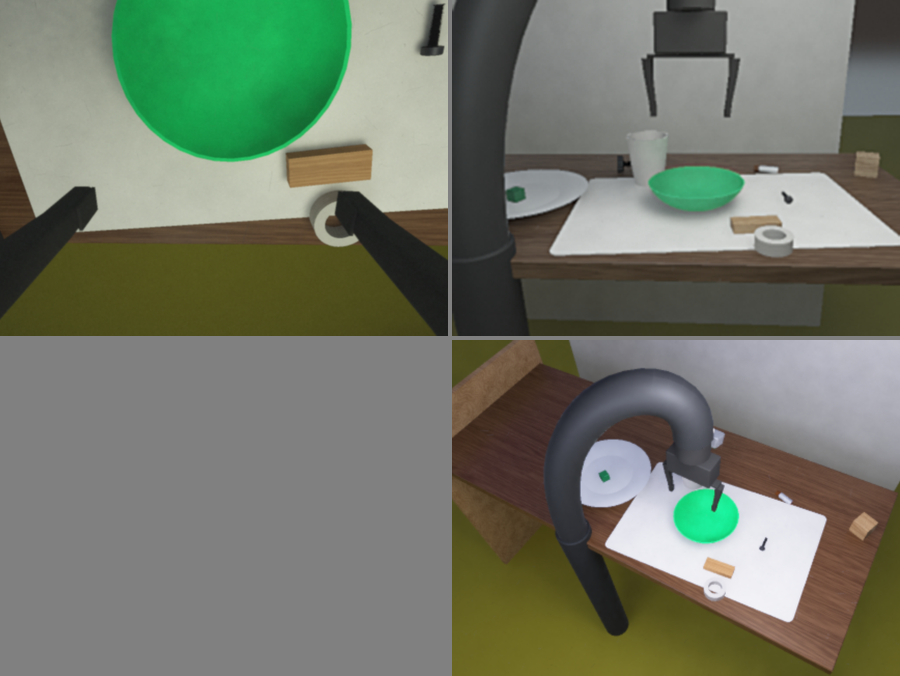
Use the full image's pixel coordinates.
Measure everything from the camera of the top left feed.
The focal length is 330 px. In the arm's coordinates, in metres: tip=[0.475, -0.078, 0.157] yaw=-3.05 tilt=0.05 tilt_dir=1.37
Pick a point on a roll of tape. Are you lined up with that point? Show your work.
Roll of tape: pixel (319, 218)
Going straight down, the gripper lands at: (219, 112)
Offset right in the image ≈ 0.094 m
Offset up in the image ≈ -0.097 m
Image right, in the arm's axes = (cos(yaw), sin(yaw)) = (cos(-3.05), sin(-3.05)) = (-0.996, -0.091)
Image up, in the arm's axes = (-sin(yaw), cos(yaw)) = (0.091, -0.996)
Move = offset right × image right + offset up × image up = 0.094 × (-0.996, -0.091) + (-0.097) × (0.091, -0.996) = (-0.102, 0.088) m
Target = tip + move = (0.475, -0.078) + (-0.102, 0.088) = (0.373, 0.010) m
Distance to move = √((-0.102)² + 0.088²) = 0.135 m
Lined up (within 0.02 m)? 0.135 ≥ 0.02, so no
